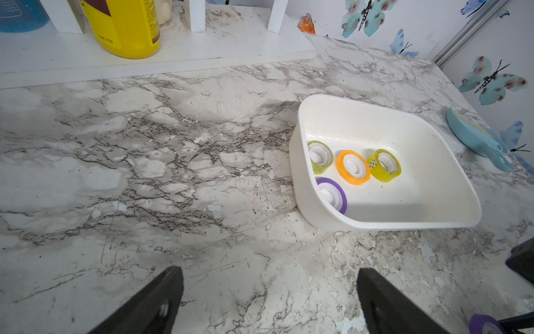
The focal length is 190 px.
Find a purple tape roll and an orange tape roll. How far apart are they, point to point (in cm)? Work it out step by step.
Purple tape roll: pixel (338, 201), depth ≈ 24.5 cm
Orange tape roll: pixel (351, 164), depth ≈ 28.1 cm
Difference across the image ≈ 5.7 cm
Depth difference = 28.1 − 24.5 = 3.6 cm
Total distance = √(difference across the image² + depth difference²) = √(5.7² + 3.6²) = 6.7 cm
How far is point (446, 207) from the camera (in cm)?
25.7
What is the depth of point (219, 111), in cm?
26.5
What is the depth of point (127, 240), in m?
0.168
